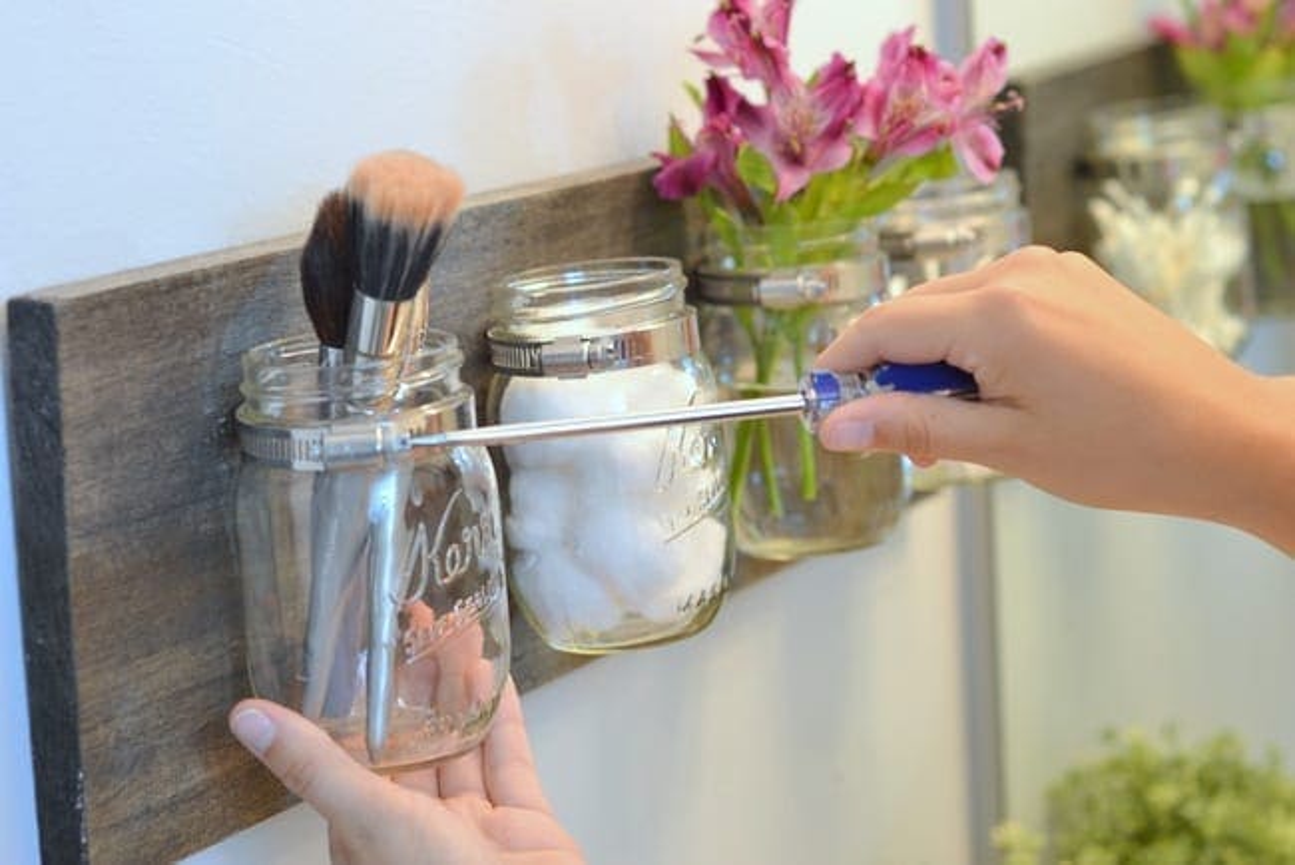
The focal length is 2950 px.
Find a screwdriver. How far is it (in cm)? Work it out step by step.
Position in the image: (791, 403)
Edges: (401, 443), (971, 375)
Apparent span = sqrt((971 - 401)^2 + (443 - 375)^2) = 574 px
Real span: about 17.9 cm
Distance from the camera = focal length * real span / apparent span = 2950 * 17.9 / 574 = 92.0 cm
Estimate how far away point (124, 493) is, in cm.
86.5
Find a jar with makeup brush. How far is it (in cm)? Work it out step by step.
Position in the image: (369, 551)
Edges: (313, 343), (413, 766)
Apparent span = sqrt((413 - 313)^2 + (766 - 343)^2) = 435 px
Real span: about 13.0 cm
Distance from the camera = focal length * real span / apparent span = 2950 * 13.0 / 435 = 88.2 cm
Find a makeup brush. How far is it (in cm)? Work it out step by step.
Position in the image: (387, 329)
Edges: (375, 760), (399, 150)
Apparent span = sqrt((399 - 375)^2 + (760 - 150)^2) = 610 px
Real span: about 17.7 cm
Distance from the camera = focal length * real span / apparent span = 2950 * 17.7 / 610 = 85.6 cm
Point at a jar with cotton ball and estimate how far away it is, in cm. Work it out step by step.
Position in the image: (610, 489)
Edges: (586, 262), (630, 644)
Apparent span = sqrt((630 - 586)^2 + (644 - 262)^2) = 385 px
Real span: about 12.5 cm
Distance from the camera = focal length * real span / apparent span = 2950 * 12.5 / 385 = 95.8 cm
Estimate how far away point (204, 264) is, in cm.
88.4
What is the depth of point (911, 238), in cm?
116.4
